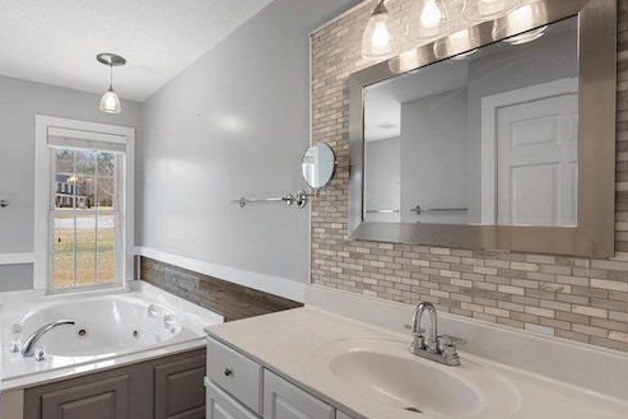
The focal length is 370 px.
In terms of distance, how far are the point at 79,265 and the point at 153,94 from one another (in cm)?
185

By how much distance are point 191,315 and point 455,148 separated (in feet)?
7.41

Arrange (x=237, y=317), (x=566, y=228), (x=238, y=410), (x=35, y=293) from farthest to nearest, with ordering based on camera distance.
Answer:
(x=35, y=293) → (x=237, y=317) → (x=238, y=410) → (x=566, y=228)

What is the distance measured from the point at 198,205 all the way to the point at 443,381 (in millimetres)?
2199

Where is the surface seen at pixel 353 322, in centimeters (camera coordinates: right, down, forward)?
(16, 49, 162)

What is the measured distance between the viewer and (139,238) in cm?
377

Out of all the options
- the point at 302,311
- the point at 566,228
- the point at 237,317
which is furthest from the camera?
the point at 237,317

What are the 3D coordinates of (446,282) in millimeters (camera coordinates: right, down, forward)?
(462, 259, 1368)

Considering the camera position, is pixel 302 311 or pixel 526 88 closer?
pixel 526 88

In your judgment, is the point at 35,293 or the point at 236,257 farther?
the point at 35,293

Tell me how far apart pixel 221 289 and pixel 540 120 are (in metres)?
2.03

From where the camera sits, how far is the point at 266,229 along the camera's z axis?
2.17 meters

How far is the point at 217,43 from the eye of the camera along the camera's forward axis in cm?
264

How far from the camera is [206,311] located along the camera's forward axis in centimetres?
262

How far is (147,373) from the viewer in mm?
2037

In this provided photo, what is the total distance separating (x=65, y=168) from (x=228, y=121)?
204 cm

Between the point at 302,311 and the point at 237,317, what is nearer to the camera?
the point at 302,311

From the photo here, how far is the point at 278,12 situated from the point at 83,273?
9.94 ft

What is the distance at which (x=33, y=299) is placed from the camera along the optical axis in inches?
123

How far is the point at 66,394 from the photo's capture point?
1.76m

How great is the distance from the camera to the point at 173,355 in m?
2.16

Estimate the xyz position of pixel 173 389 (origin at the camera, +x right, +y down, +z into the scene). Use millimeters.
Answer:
(-850, 1085, 2144)

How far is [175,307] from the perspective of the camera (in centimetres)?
303
